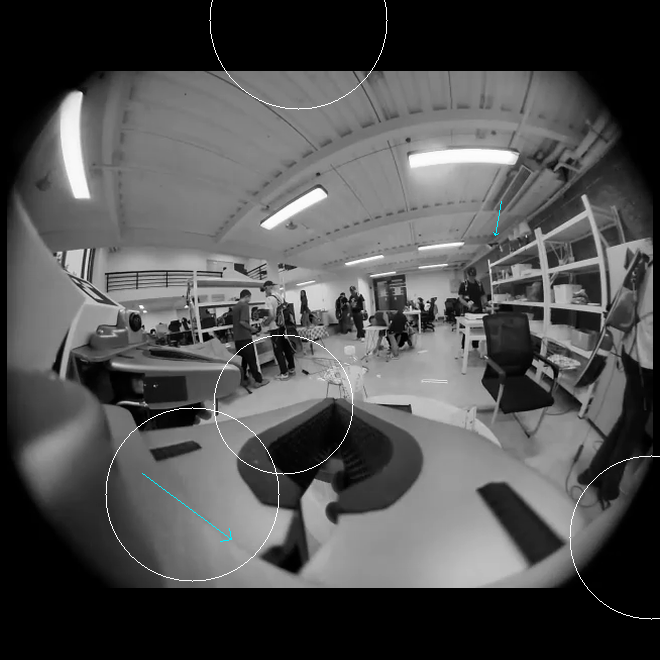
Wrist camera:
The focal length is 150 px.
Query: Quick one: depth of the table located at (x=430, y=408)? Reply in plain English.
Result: Somewhere near 0.48 meters.
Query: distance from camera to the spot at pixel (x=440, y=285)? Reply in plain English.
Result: Estimated at 4.89 meters.
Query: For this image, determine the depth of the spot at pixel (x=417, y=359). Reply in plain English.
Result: Its depth is about 2.79 meters.
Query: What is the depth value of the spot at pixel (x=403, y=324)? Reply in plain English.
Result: Around 3.04 meters.
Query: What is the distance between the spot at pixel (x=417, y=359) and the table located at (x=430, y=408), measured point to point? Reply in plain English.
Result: ~2.67 meters
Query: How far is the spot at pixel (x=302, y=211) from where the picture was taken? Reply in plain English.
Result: Somewhere near 2.44 meters.
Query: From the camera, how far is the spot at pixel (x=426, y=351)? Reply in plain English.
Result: Roughly 3.14 meters.
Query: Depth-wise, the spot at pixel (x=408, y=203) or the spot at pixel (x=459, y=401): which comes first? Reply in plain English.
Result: Closer: the spot at pixel (x=459, y=401)
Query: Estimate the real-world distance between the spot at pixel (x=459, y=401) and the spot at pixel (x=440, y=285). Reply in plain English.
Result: The distance is about 4.92 meters.
